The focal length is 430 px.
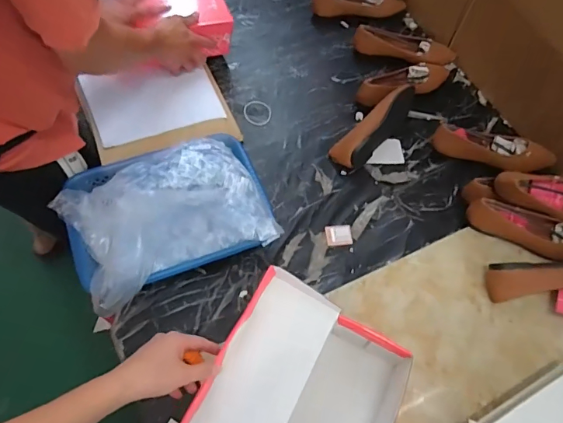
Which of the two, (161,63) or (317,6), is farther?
(317,6)

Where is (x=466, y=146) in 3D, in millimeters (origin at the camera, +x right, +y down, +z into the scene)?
(370, -130, 876)

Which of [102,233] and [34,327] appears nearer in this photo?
[102,233]

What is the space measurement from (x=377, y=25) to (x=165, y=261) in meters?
0.82

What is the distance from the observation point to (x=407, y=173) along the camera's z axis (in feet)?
2.94

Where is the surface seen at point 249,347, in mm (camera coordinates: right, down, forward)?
(-43, 181, 578)

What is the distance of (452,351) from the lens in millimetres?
726

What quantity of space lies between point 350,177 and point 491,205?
26.5 centimetres

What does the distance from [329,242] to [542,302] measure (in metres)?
0.38

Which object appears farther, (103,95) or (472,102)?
(472,102)

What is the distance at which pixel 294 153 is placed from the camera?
3.005ft

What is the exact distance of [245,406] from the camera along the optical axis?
1.807ft

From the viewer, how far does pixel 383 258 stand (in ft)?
2.66

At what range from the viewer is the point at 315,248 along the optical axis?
815 millimetres

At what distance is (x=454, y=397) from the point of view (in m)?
0.69

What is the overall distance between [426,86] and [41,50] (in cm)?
79.0

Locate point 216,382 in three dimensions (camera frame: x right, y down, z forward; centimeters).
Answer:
(-8.5, 22.2, 56.0)

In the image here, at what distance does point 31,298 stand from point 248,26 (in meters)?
0.80

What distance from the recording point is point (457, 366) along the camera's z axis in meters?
0.72

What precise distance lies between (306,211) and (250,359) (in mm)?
347

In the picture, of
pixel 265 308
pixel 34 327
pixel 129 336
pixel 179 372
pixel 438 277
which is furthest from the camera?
pixel 34 327

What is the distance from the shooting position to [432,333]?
2.400 feet

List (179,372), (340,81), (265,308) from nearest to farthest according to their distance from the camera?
(179,372)
(265,308)
(340,81)
